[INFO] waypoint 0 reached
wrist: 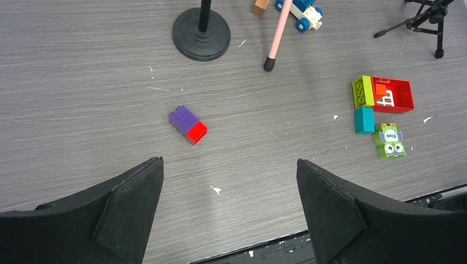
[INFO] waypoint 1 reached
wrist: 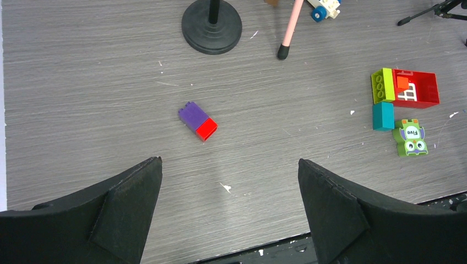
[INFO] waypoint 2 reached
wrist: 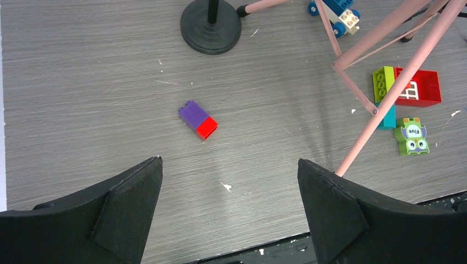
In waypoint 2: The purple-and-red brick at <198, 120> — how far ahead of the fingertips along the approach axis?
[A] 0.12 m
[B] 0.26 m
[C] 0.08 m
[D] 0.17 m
[D] 0.17 m
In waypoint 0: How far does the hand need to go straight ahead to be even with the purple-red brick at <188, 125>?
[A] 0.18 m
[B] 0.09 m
[A] 0.18 m
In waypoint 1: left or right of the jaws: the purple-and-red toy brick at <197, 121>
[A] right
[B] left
[B] left
